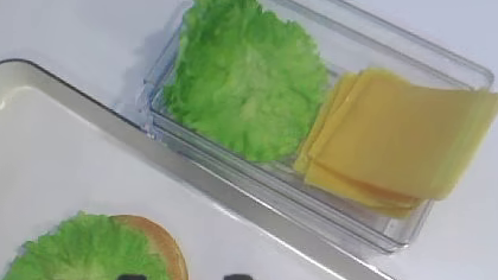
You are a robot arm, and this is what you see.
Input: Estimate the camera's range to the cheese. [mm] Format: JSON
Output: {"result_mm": 380}
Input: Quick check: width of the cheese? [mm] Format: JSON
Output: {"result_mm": 95}
